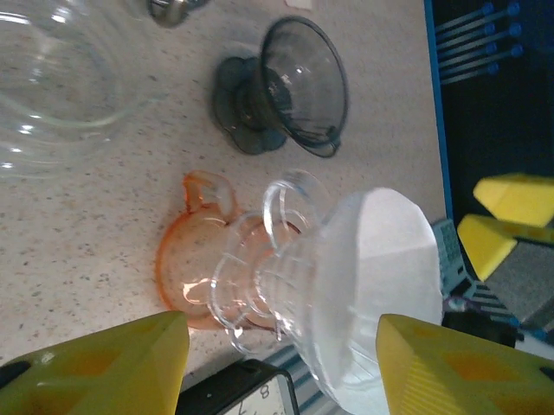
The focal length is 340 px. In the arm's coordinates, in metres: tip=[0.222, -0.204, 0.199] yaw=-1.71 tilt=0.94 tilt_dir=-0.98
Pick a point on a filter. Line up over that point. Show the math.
Filter: at (381, 277)
Going straight down, the gripper lands at: (84, 275)
Gap right in the picture ≈ 0.070 m
Gap up in the picture ≈ 0.009 m
Picture right, in the arm's axes = (cos(yaw), sin(yaw)) = (cos(-1.71), sin(-1.71)) = (-0.139, -0.990)
Picture up, in the arm's axes = (-sin(yaw), cos(yaw)) = (0.990, -0.139)
Move = gap right × picture right + gap up × picture up = 0.070 × (-0.139, -0.990) + 0.009 × (0.990, -0.139) = (-0.001, -0.071) m
New position = tip + move = (0.222, -0.204) + (-0.001, -0.071) = (0.221, -0.275) m
Distance to move = √((-0.001)² + (-0.071)²) = 0.071 m
Lined up already (within 0.02 m)? 0.071 ≥ 0.02, so no
